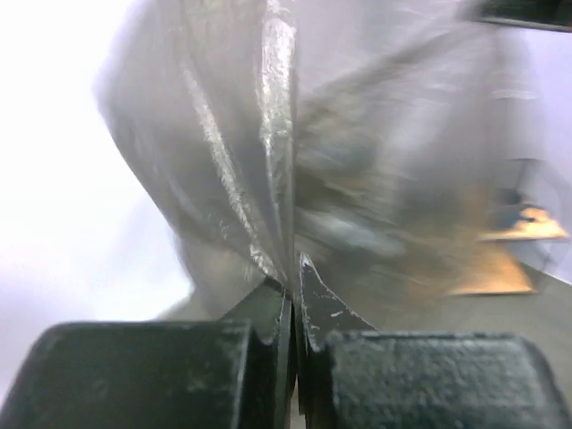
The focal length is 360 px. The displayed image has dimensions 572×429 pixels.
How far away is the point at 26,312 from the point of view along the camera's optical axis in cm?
61.2

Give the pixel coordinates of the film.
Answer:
(279, 151)

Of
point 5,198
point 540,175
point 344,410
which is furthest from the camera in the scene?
point 540,175

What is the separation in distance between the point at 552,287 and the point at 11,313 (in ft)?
3.488

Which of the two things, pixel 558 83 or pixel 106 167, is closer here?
pixel 106 167

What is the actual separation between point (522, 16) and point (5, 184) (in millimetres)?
653

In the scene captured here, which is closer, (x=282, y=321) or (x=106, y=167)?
(x=282, y=321)

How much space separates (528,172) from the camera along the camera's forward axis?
0.815 metres

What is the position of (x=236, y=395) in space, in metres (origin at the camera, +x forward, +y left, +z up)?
(0.035, 0.005, -0.018)

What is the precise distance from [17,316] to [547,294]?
1.035 meters

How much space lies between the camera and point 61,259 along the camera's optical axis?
2.020 ft

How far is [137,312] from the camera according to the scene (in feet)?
2.523

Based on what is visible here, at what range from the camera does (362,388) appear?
3.0 centimetres

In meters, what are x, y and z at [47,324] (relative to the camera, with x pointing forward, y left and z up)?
(0.645, 0.433, -0.200)

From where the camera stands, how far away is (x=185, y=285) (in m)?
0.829

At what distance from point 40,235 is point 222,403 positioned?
0.673 metres

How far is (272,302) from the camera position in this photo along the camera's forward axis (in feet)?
0.300

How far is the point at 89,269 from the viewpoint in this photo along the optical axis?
65.7 cm
